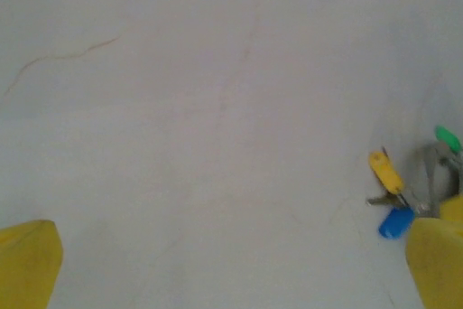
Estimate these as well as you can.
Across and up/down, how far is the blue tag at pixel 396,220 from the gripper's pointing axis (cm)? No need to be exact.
17 centimeters right; 20 centimeters down
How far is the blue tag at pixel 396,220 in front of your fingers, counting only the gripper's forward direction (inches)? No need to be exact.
around 8 inches
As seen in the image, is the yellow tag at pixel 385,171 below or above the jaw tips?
above
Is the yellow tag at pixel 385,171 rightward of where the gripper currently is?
yep
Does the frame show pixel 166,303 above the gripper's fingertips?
nope
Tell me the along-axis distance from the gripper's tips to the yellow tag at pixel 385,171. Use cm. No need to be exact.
around 24 centimeters
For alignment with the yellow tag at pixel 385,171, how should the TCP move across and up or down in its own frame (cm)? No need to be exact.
17 centimeters right; 16 centimeters down
